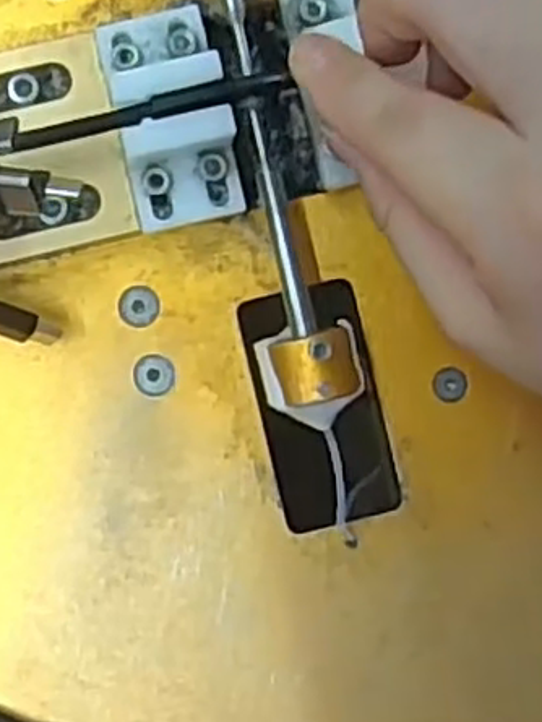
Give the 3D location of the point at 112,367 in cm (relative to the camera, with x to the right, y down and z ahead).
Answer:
(-4.0, 0.2, 25.8)

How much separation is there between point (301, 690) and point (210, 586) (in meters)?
0.035

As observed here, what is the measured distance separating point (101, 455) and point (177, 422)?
21 mm

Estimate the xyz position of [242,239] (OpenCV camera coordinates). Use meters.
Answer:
(-0.007, -0.031, 0.262)

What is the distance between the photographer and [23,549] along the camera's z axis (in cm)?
25.5

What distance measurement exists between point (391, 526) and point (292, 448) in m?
0.032

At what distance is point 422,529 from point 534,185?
0.373ft

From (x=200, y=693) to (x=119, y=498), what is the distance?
5.3 centimetres

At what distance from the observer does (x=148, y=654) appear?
26.0 cm

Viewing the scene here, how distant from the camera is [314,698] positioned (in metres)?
0.266

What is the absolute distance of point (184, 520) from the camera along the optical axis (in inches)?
10.26

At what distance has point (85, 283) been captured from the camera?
256mm

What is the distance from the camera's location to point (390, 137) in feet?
0.679

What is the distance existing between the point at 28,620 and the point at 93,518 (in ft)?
0.099

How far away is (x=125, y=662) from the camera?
0.850 ft

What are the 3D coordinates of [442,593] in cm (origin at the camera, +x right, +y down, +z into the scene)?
(4.3, 5.9, 26.9)

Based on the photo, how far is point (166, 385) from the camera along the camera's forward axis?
26.0 cm

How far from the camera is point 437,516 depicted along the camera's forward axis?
0.883 feet
